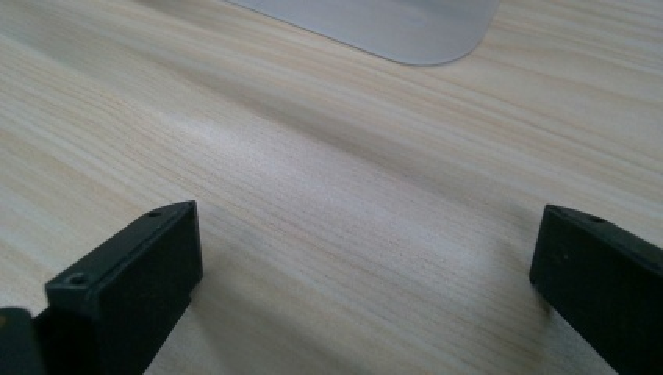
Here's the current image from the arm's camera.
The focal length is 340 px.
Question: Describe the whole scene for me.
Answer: A gripper's two open jaws reach in from the lower left and lower right over a pale surface with a wood-grain pattern. The space between them is empty. At the top, part of a flat, smooth item with a rounded corner extends out of view.

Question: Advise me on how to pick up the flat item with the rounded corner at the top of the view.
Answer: Slide it gently to lift or expose an edge, then pinch that edge lightly between the jaws.

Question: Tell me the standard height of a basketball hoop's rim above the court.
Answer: A standard basketball rim is about 3.05 metres (10 feet) above the court.

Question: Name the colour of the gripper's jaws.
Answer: Black

Question: Looking at this photo, what's the depth of the surface at <344, 358>, in cm? Answer in JSON.
Answer: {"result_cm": 8.7}

Question: How much more remote from the camera is the surface at <49, 38> than the surface at <533, 166>, in cm? Answer in JSON.
Answer: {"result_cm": 2.8}

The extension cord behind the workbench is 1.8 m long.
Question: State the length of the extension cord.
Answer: 1.8 m

